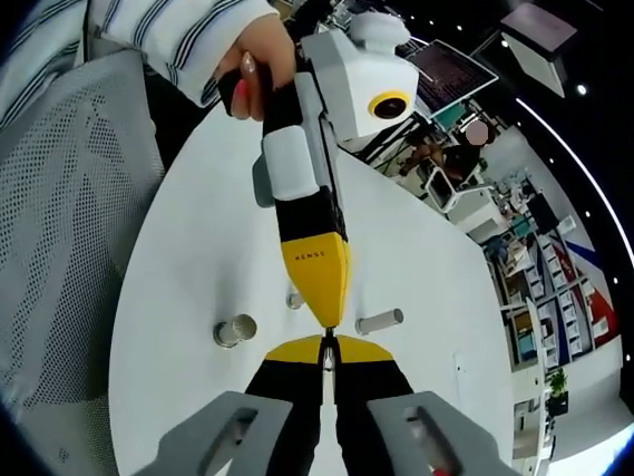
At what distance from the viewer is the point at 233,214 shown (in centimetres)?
27.4

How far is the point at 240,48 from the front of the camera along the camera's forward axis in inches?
4.26

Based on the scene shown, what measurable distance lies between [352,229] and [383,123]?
0.846ft

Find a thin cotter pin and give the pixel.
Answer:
(328, 351)

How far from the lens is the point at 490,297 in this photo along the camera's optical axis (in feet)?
2.449

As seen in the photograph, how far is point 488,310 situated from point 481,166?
3874mm

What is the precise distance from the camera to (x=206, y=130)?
30.9cm

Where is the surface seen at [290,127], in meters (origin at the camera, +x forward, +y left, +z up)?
(0.097, 0.012, 0.049)

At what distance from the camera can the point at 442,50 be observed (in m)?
0.501

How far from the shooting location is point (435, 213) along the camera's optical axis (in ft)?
2.289

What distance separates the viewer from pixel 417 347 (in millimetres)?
352

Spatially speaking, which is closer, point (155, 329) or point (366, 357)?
point (366, 357)

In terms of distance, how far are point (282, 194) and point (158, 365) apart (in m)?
0.187

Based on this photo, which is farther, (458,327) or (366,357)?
(458,327)

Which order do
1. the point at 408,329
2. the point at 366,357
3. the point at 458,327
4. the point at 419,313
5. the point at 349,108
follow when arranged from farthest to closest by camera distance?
the point at 458,327, the point at 419,313, the point at 408,329, the point at 349,108, the point at 366,357

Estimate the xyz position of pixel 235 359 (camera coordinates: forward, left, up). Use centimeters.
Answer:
(19.7, 7.8, -11.7)

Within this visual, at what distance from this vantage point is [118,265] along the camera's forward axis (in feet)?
0.606

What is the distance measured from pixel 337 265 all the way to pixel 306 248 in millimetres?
15
